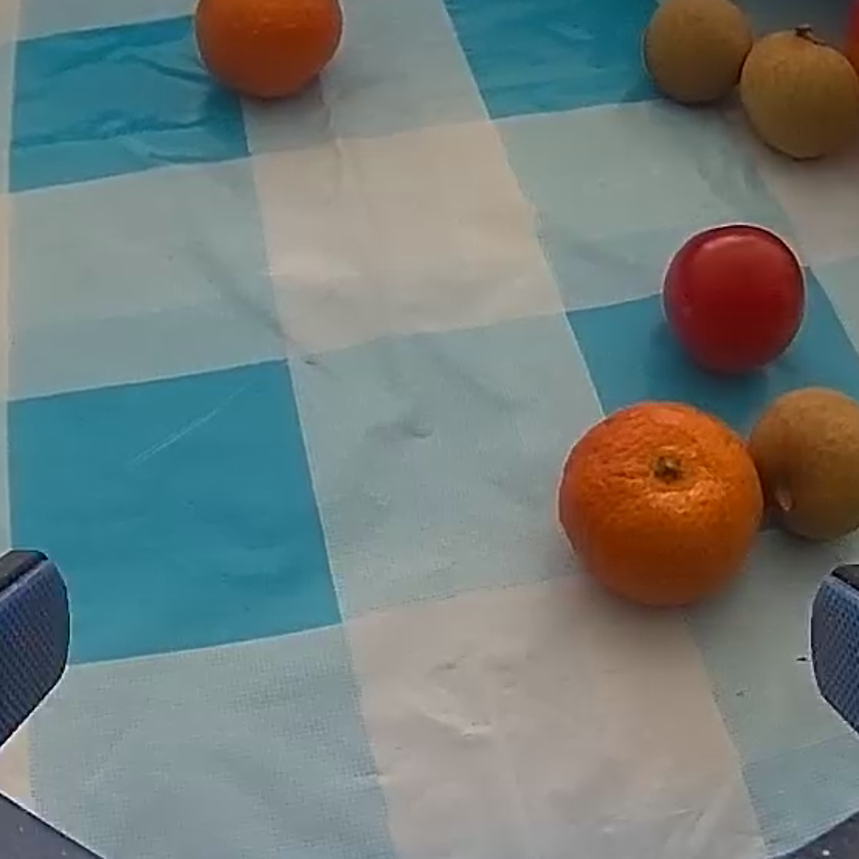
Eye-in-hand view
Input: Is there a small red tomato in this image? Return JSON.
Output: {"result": true}
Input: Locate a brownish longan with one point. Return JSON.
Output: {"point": [821, 461]}
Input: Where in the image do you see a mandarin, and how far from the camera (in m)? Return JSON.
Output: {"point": [662, 504], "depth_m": 0.178}
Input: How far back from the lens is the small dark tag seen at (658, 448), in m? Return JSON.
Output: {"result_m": null}
